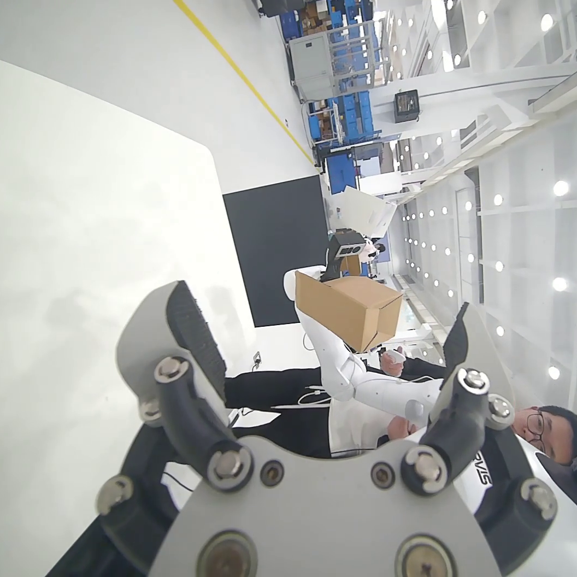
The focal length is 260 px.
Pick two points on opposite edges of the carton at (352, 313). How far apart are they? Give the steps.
True span: about 17.5 cm
Edges: (300, 310), (399, 317)
Span in the image = sqrt((399 - 300)^2 + (317 - 310)^2) = 99 px
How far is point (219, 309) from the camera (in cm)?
68.4
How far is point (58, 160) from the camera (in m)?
0.337
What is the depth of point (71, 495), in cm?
29.3
